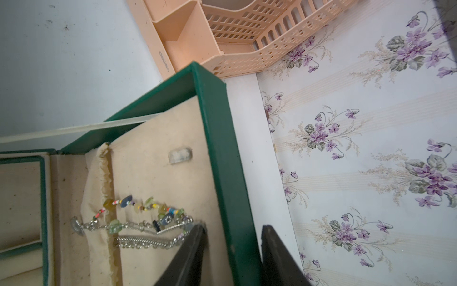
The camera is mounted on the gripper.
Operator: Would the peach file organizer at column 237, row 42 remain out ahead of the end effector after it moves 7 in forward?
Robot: yes
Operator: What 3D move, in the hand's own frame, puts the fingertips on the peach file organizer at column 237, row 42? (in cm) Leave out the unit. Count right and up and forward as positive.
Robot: (+1.5, +11.9, +43.1)
